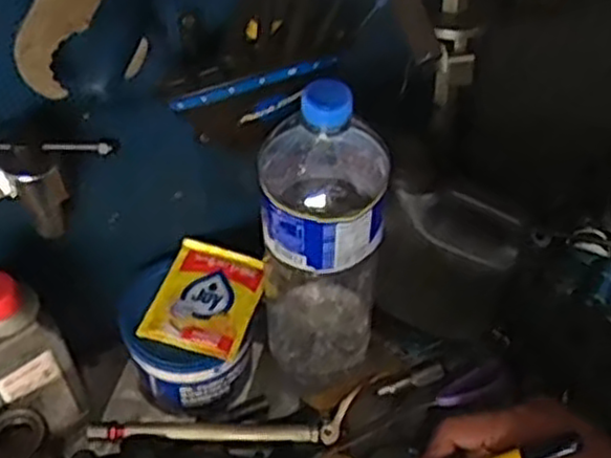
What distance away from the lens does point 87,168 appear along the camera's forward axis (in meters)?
0.56

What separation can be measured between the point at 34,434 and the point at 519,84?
47.6 cm

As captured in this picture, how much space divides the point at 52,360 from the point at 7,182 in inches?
5.74

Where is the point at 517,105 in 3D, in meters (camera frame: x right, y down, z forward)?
(0.188, -0.110, 0.670)

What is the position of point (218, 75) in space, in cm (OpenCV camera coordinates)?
(-5.6, -9.8, 49.6)

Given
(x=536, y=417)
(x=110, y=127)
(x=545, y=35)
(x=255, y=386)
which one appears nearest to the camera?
(x=536, y=417)

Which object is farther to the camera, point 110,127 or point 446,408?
point 446,408

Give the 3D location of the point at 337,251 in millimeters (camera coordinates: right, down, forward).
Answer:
(22, 15, 516)

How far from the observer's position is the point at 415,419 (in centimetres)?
65.0

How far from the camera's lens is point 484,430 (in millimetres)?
457

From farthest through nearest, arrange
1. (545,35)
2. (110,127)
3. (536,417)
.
(545,35) → (110,127) → (536,417)

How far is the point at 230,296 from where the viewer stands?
0.63m

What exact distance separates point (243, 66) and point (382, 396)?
0.33 m

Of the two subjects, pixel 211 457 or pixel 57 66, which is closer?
pixel 57 66

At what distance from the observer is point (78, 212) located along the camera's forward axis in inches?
22.92

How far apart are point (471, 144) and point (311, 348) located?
0.22 meters

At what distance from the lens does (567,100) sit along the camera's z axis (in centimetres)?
67.7

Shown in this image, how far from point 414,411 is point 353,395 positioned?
0.05m

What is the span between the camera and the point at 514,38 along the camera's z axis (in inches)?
24.36

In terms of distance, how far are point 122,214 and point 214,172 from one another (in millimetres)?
77

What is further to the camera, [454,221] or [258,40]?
[454,221]

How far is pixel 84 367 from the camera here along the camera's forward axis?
68.6 cm

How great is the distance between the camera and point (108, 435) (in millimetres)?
619
